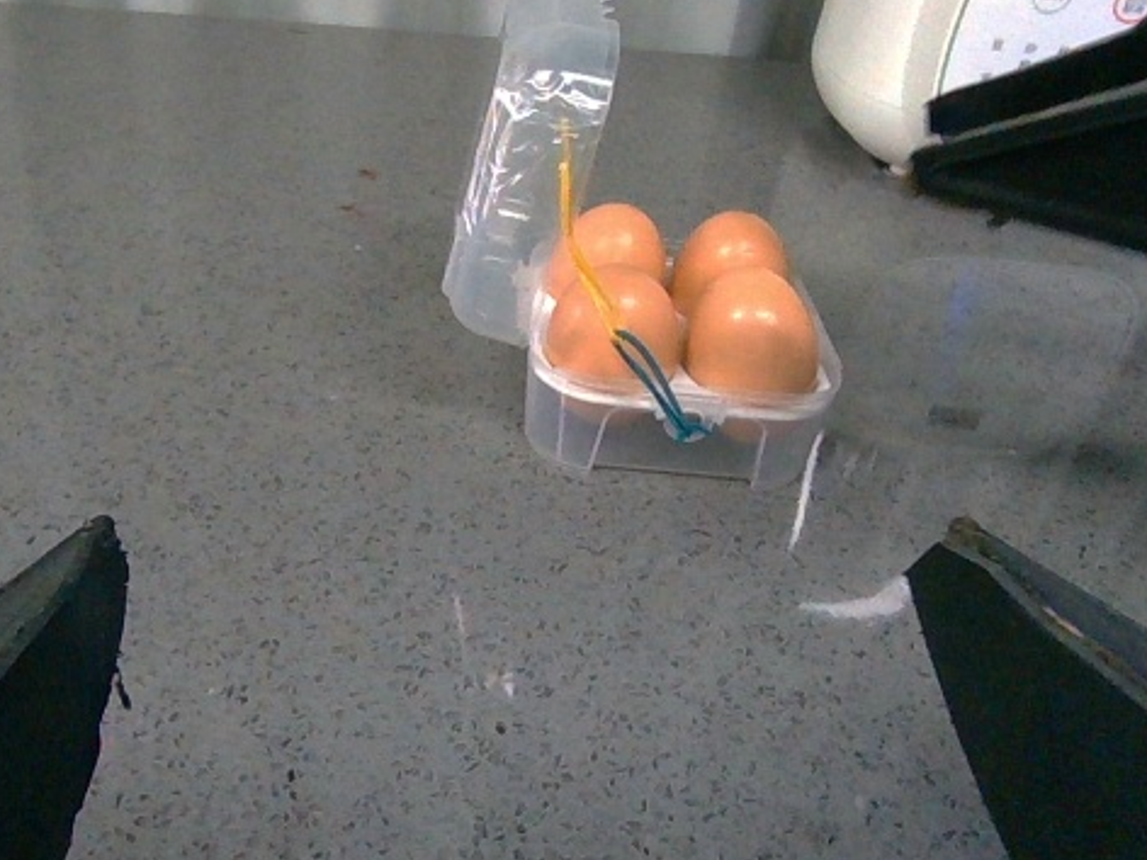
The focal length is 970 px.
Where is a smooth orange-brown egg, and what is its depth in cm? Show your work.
Pixel: (752, 341)
Opposite edges: (688, 330), (815, 330)
Size in pixels = 815 - 688 = 127 px
Physical size: about 3.8 cm
Distance = focal length * physical size / size in pixels = 970 * 3.8 / 127 = 29.0 cm
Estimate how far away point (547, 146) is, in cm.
25.9
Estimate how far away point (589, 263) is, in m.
0.323
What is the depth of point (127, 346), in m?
0.364
